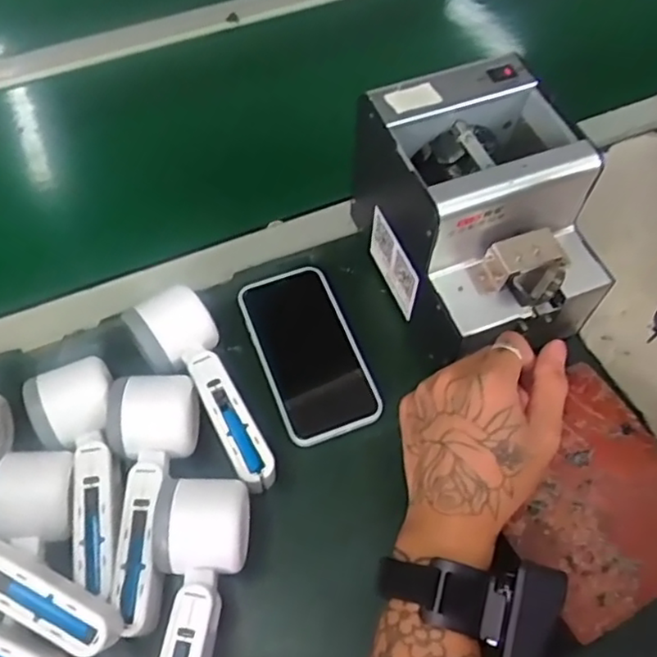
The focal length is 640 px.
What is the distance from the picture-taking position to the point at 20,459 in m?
0.422

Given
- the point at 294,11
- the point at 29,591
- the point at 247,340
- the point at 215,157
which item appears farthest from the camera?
the point at 215,157

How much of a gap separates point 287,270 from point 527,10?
2.582ft

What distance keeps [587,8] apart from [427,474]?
1.022 metres

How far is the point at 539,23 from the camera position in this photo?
1093 mm

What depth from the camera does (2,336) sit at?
52.2cm

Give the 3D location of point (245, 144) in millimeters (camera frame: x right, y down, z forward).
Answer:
(-144, -319, 1105)

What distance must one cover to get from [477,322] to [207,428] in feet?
0.654

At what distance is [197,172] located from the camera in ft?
3.823

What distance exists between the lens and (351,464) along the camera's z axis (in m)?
0.464

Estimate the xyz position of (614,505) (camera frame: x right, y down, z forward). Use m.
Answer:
(0.185, 0.114, 0.411)

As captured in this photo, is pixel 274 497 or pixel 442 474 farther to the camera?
pixel 274 497

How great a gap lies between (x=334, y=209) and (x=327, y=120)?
20.70 inches

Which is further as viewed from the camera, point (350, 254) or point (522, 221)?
point (350, 254)

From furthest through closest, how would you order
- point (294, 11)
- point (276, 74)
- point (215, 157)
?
point (215, 157) → point (276, 74) → point (294, 11)

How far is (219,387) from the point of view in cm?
45.1

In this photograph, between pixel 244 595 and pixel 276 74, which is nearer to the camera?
pixel 244 595

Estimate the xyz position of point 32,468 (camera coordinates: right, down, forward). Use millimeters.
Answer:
(-194, 92, 418)

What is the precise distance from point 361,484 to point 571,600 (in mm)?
152

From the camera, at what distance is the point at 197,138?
1.095 meters

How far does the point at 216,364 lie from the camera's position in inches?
18.05

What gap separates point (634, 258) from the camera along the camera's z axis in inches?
21.88

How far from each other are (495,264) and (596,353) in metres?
0.141
